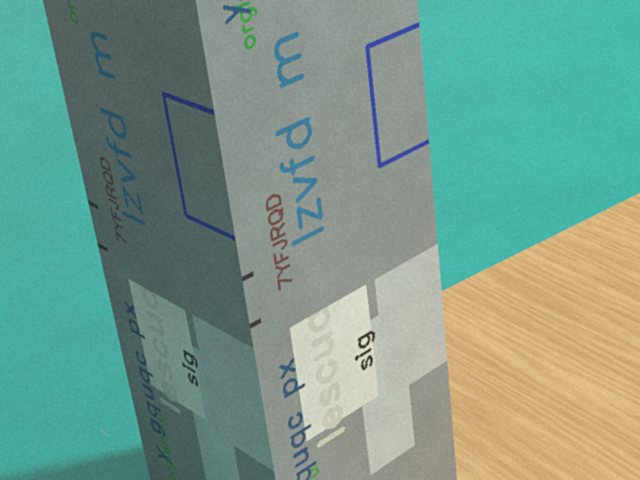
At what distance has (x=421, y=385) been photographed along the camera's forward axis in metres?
0.39

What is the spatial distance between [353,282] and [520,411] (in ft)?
0.41

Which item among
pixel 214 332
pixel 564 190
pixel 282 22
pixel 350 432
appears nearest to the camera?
pixel 282 22

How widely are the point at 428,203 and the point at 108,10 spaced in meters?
0.11

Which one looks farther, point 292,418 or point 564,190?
point 564,190

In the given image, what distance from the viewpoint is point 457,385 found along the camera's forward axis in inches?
18.75

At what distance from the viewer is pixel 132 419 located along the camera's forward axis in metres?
0.48

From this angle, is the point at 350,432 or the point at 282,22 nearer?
the point at 282,22

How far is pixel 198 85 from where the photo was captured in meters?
0.31

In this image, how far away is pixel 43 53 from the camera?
858mm

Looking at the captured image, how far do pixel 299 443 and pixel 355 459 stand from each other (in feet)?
0.09

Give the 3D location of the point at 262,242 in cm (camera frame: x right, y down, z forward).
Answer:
(-1.5, 0.1, 33.3)

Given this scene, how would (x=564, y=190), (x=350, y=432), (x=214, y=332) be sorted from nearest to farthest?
(x=214, y=332) → (x=350, y=432) → (x=564, y=190)

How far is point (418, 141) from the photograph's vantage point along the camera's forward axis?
361 mm

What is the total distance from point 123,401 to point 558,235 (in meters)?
0.20

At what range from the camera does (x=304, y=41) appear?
32.2 cm

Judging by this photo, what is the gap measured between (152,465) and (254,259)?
0.397 ft

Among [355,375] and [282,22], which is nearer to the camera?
[282,22]

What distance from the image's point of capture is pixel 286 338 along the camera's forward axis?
34.9 cm

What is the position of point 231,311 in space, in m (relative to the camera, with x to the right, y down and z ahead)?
(-0.023, 0.019, 0.343)

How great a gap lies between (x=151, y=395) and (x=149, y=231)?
0.07 metres

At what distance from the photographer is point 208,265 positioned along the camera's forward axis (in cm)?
34.2

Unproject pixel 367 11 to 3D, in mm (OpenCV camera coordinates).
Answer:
(12, -58, 334)
